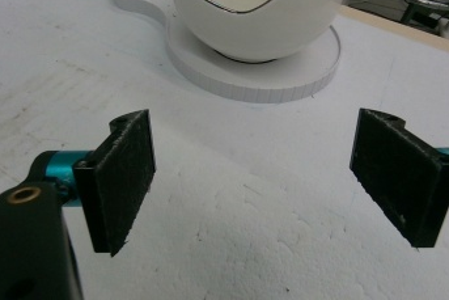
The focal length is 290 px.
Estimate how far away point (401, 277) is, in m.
0.15
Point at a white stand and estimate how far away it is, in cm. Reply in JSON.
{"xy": [284, 80], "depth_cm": 23.2}
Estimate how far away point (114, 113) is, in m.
0.21
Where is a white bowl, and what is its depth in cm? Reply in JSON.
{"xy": [255, 21], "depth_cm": 18.3}
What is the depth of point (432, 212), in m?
0.08
